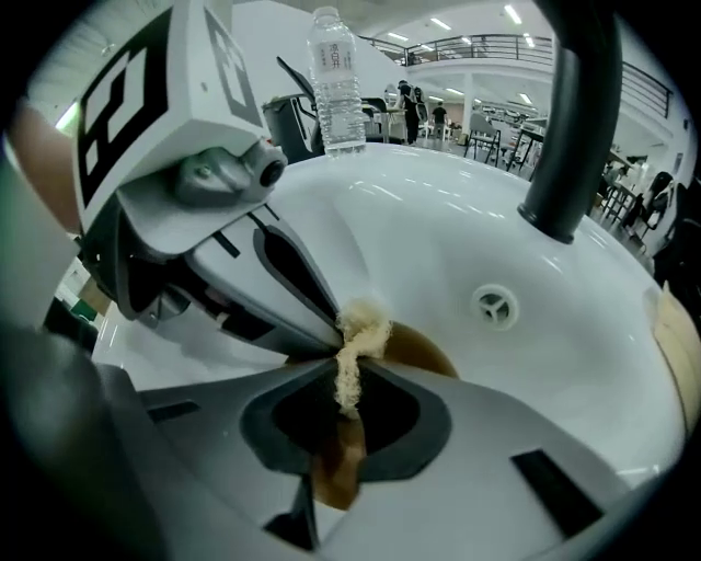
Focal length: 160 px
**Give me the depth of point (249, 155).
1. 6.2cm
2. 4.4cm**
1

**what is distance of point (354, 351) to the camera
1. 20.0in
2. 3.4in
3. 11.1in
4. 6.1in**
2

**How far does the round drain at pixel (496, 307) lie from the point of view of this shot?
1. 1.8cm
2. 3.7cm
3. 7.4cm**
3

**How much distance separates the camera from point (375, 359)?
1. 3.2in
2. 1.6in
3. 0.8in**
1

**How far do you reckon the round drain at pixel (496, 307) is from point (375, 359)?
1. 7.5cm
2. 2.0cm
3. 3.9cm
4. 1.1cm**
1

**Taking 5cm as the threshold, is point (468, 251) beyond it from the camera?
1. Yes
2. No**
1

